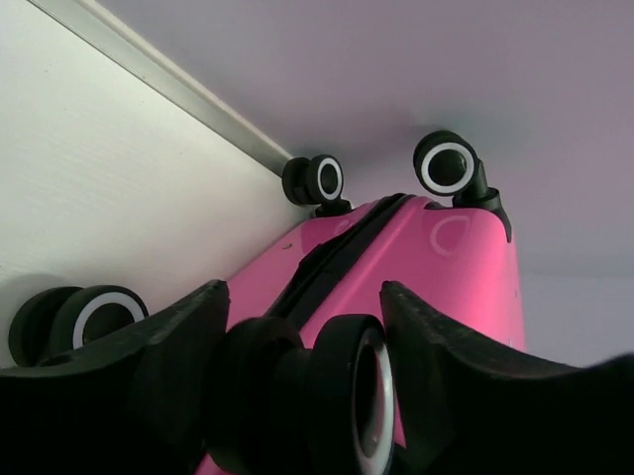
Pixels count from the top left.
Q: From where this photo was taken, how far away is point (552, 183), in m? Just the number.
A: 0.436
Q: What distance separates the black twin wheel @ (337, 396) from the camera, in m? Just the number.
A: 0.092
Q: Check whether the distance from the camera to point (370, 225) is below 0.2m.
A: no
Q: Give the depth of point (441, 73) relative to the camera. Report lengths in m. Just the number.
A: 0.289
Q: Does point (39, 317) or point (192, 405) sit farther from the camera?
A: point (39, 317)
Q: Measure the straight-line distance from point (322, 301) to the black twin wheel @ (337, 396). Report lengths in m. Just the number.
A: 0.144
